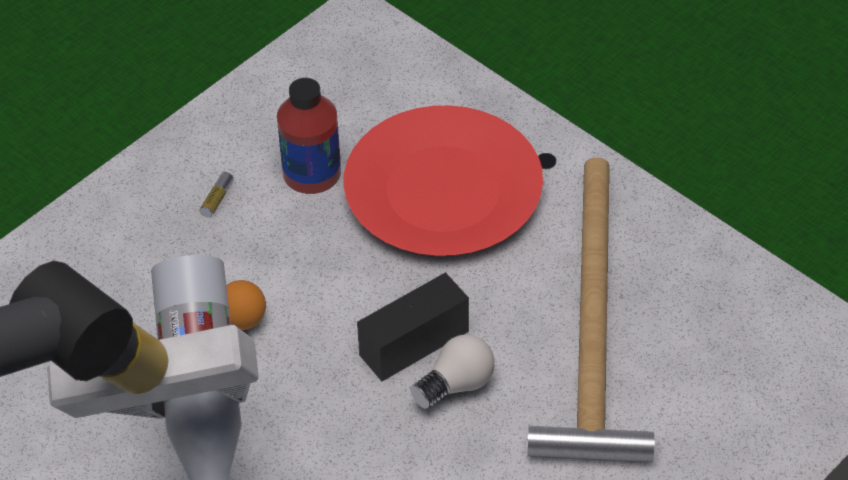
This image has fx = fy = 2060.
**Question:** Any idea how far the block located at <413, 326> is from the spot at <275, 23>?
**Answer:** 1.33 m

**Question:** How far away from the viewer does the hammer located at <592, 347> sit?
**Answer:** 1.86 m

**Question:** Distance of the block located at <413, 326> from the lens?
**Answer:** 1.85 m

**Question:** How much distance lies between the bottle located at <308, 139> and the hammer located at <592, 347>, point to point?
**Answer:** 0.34 m

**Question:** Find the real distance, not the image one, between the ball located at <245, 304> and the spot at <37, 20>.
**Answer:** 1.35 m

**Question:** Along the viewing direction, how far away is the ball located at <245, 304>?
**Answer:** 1.88 m

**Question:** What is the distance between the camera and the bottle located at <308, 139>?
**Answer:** 1.96 m

